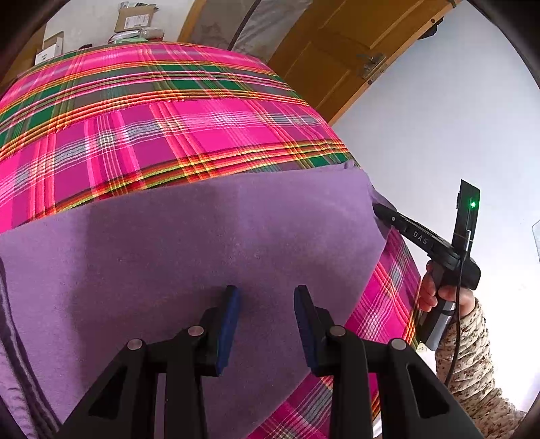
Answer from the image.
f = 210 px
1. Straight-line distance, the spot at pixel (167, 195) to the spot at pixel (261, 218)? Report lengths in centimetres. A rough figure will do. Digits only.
7
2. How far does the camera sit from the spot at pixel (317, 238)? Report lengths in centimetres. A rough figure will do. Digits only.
18
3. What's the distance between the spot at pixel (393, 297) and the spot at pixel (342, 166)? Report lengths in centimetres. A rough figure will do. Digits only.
20
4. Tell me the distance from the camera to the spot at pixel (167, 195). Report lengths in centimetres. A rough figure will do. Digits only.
12
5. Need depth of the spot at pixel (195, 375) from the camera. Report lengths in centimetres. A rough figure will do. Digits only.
5
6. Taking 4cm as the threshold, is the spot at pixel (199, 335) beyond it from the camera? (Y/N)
Y
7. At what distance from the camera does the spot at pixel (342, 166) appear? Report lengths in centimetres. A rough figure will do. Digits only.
29
